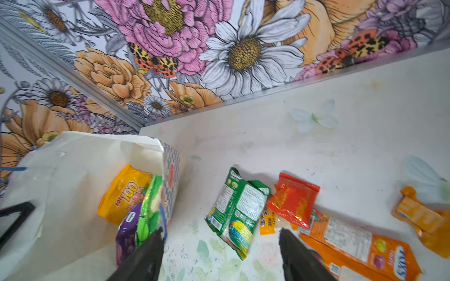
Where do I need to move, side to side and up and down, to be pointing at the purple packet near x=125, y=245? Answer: 0.183 m to the left, then 0.210 m down
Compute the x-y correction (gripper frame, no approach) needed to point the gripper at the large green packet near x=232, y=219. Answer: 0.031 m to the right, then 0.217 m down
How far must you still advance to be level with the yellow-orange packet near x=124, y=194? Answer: about 0.257 m
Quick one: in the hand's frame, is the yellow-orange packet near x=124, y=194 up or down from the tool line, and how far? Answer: 0.196 m down
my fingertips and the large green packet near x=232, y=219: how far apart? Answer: about 0.296 m
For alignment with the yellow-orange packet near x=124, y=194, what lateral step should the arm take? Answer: 0.246 m to the left
